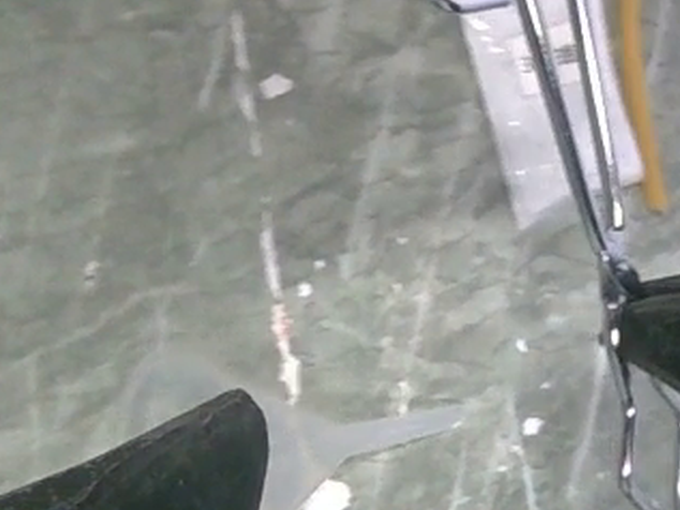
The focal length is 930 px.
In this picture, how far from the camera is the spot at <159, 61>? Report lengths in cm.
Approx. 27.1 cm.
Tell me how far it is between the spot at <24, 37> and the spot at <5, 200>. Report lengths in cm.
Approx. 4.1 cm.
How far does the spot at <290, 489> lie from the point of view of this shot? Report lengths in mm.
Approx. 282 mm.
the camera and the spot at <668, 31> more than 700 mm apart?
Nope.
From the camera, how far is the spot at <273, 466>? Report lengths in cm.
Approx. 28.1 cm.
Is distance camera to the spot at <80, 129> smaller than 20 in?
Yep.
